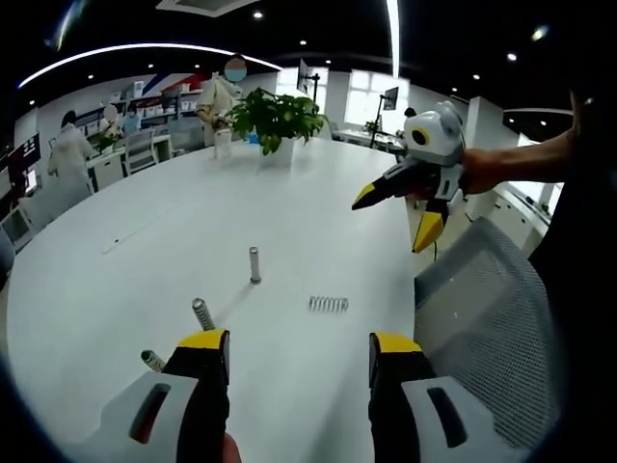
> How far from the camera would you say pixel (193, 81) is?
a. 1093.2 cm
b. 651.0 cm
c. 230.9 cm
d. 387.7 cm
d
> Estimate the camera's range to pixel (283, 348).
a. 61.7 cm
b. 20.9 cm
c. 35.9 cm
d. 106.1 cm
b
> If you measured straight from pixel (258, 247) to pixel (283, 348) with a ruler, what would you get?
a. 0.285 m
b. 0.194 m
b
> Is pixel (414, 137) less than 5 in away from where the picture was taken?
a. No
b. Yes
a
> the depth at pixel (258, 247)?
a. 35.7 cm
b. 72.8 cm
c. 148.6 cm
a
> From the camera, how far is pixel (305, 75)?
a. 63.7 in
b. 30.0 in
a
